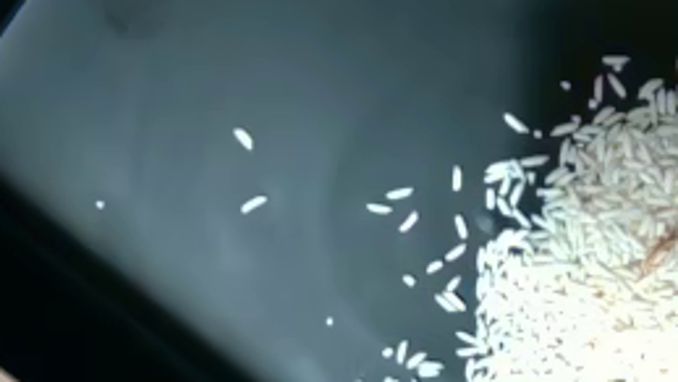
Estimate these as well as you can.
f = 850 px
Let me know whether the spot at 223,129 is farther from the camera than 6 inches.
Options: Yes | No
Yes
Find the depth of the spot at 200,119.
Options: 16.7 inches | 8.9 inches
8.9 inches
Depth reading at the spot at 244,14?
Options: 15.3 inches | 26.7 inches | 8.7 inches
8.7 inches
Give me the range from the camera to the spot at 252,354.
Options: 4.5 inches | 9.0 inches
9.0 inches
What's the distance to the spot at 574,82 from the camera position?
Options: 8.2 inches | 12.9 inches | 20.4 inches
8.2 inches
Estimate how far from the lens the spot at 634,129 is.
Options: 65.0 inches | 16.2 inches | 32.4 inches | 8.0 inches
8.0 inches
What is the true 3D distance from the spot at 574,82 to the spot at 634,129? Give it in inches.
0.7 inches
